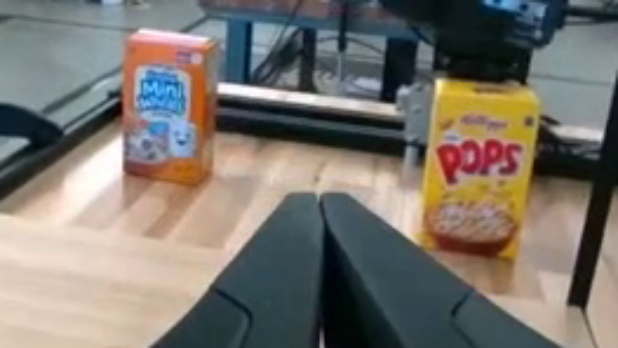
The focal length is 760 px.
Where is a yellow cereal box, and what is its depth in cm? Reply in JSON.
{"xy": [482, 128], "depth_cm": 54.5}
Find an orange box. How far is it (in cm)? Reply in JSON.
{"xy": [170, 81], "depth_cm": 64.0}
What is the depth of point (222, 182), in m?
0.67
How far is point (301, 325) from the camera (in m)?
0.07
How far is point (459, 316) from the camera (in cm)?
6.9
